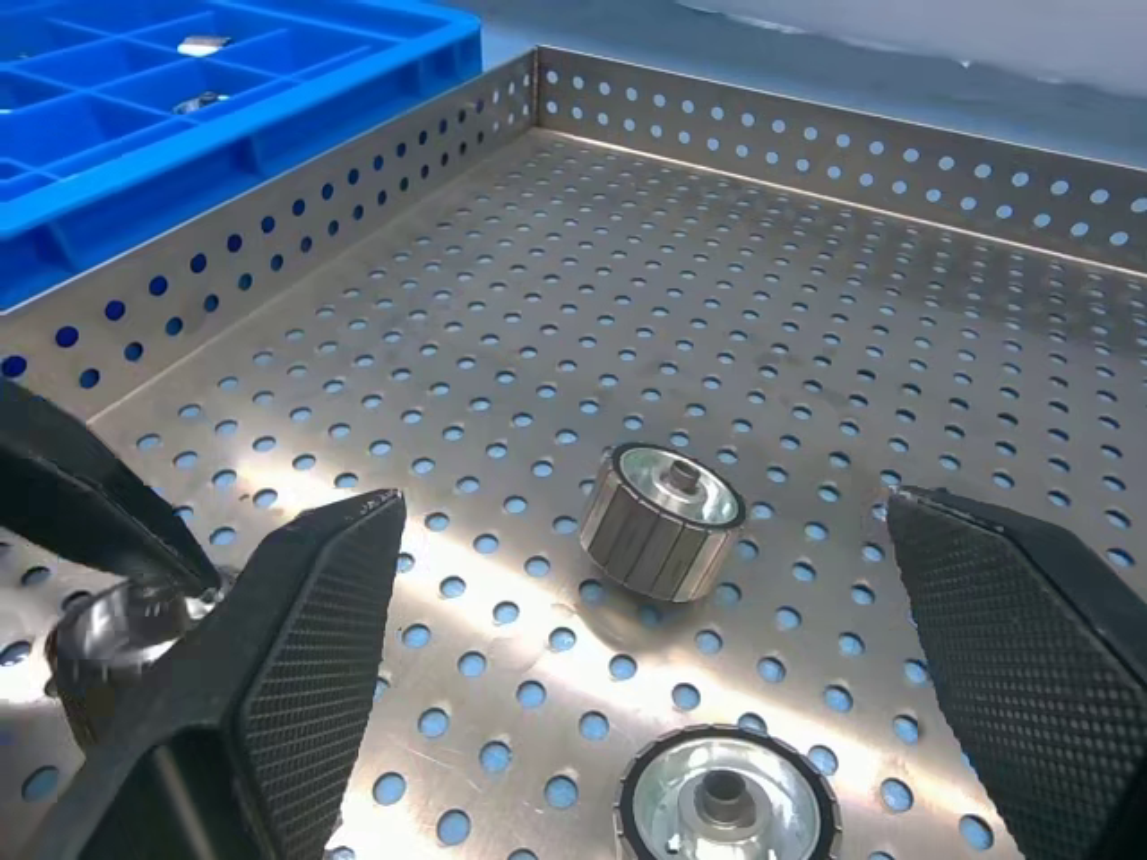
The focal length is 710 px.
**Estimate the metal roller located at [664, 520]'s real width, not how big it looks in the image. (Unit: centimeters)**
3.4 cm

